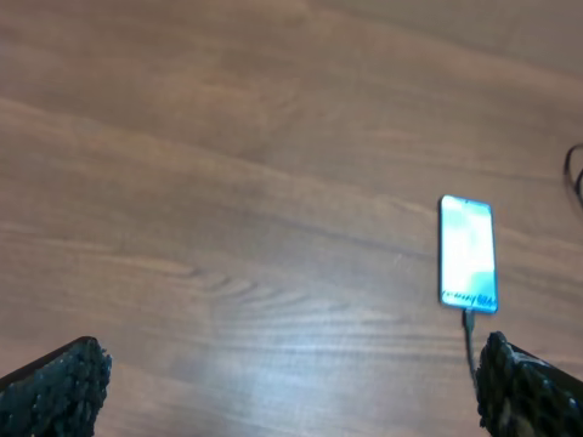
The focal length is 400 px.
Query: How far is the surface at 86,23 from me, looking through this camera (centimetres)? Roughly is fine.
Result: 61 cm
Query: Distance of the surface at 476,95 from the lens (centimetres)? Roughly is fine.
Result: 67 cm
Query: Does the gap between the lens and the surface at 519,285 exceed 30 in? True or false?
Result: false
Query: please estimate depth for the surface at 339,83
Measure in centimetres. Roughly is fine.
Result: 63 cm
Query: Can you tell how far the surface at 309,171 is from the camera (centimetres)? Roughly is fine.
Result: 55 cm
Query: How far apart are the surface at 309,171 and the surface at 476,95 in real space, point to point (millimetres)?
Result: 349 mm
